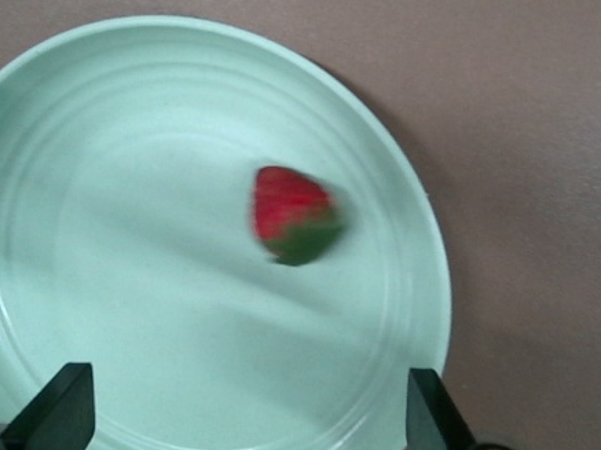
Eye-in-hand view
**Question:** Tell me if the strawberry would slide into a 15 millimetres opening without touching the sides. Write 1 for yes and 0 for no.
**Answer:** 0

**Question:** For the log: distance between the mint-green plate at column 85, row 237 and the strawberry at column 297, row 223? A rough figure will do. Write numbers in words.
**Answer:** ninety-seven millimetres

